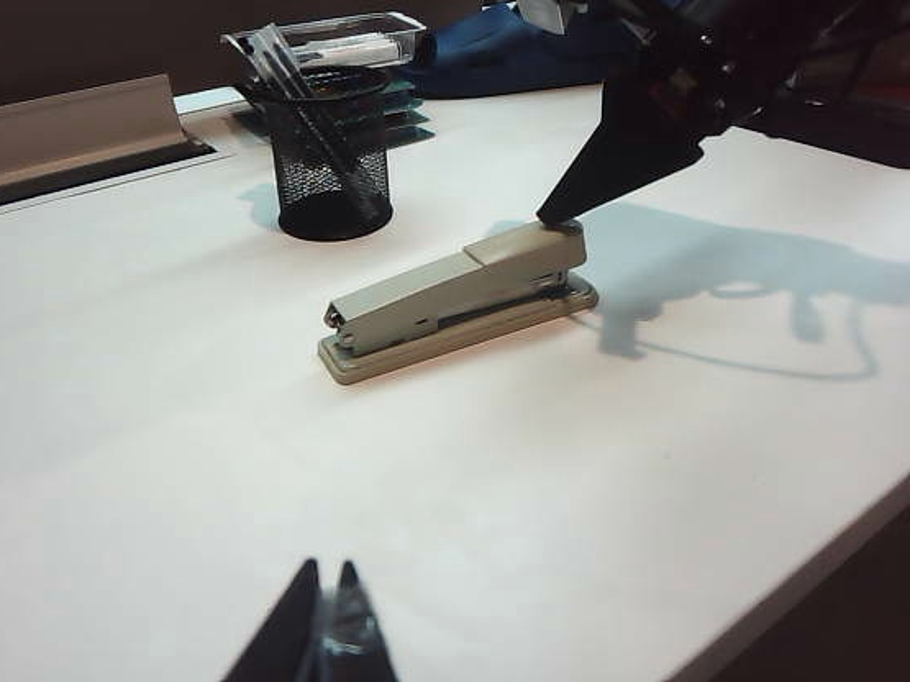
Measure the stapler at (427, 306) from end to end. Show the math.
True size: about 15.2 cm
Opposite edges: (320, 341), (584, 257)
Size in pixels = sqrt((584 - 320)^2 + (341 - 257)^2) = 277 px
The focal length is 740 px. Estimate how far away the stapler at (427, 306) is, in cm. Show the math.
Depth = focal length * true size / size in pixels = 740 * 15.2 / 277 = 40.6 cm
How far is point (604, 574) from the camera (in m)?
0.268
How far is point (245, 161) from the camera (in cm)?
65.8
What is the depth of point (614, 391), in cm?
35.6
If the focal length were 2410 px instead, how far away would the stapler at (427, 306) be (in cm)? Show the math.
Depth = focal length * true size / size in pixels = 2410 * 15.2 / 277 = 132.2 cm
